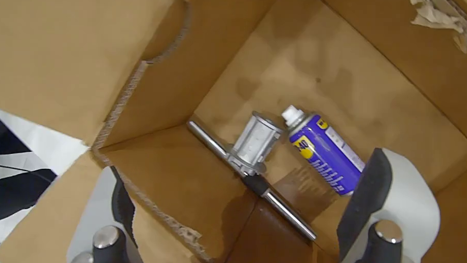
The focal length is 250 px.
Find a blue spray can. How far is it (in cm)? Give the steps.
Location: (311, 135)
Edges: (308, 160), (337, 133)
Size in pixels = sqrt((337 - 308)**2 + (160 - 133)**2) = 40 px
Physical size ~ 4.3 cm
Distance = focal length * physical size / size in pixels = 250 * 4.3 / 40 = 26.9 cm
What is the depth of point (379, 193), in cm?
8.3
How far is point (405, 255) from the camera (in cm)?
7.8
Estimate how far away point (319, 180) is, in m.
0.319
